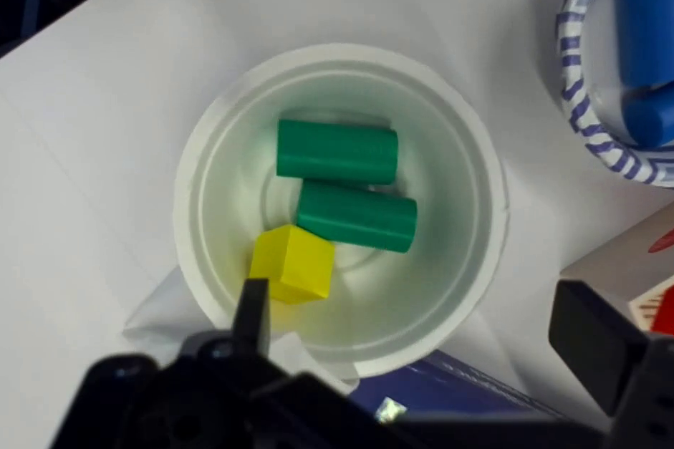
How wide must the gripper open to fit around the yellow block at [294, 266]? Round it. 4 centimeters.
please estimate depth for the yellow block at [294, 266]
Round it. 26 centimeters.
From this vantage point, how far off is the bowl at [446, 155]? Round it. 27 centimeters.
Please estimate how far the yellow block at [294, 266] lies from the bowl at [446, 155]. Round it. 10 centimeters.
